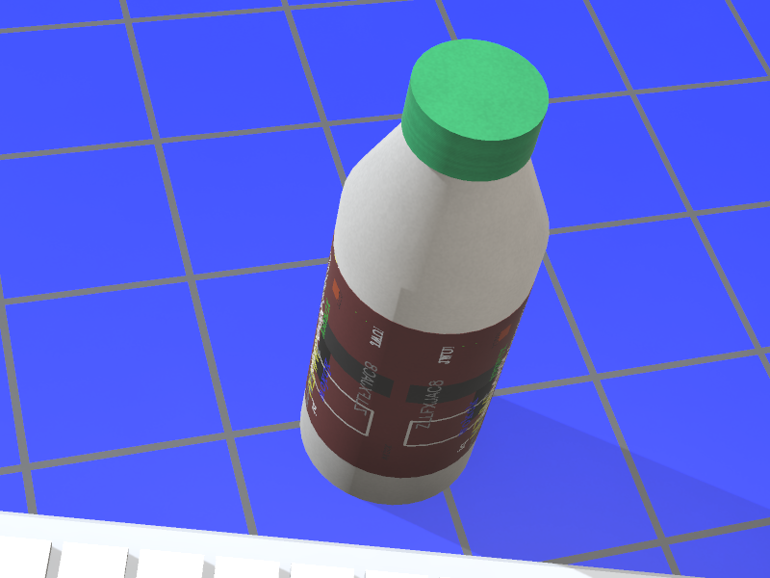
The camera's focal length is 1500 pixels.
distance between pixel (687, 515) and the bottle near (428, 277)	13.5 cm.
depth of the bottle near (428, 277)	33.5 cm.
camera proximity pixel (377, 319) vs pixel (502, 380)	Pixel (377, 319).
camera range to pixel (457, 284)	33.6 cm.
nearest to cam (pixel (442, 314)|pixel (687, 515))	Pixel (442, 314).
